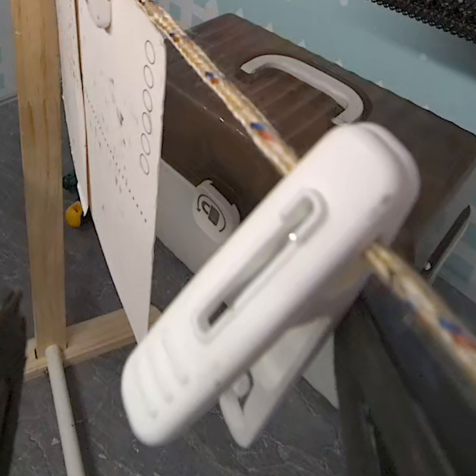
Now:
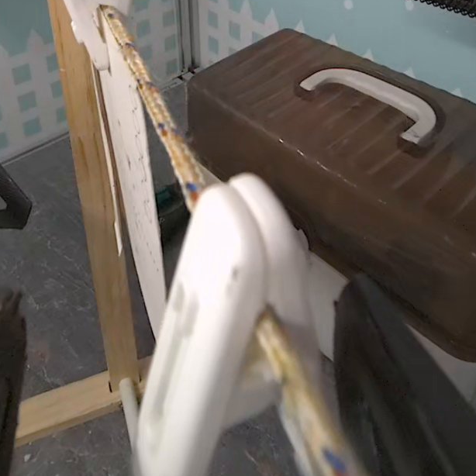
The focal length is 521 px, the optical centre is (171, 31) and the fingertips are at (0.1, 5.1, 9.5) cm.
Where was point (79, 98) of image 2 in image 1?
[33, 62]
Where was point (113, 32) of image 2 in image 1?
out of view
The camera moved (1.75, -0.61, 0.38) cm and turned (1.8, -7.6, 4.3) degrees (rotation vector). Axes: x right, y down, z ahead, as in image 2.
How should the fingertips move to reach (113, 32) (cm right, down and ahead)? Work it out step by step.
Same point in image 1: out of view, so can't triangulate
Estimated depth ≈ 15.5 cm
Right of the camera = (x - centre x) · depth / focal length = (113 - 171) · 15.5 / 521 = -1.7 cm
Down from the camera = (y - centre y) · depth / focal length = (32 - 31) · 15.5 / 521 = 0.0 cm
Offset = (right, down, depth) - fingertips = (-1.7, 0.0, 15.5) - (0.1, 5.1, 9.5) = (-1.8, -5.1, 6.0) cm
Between the fingers? no
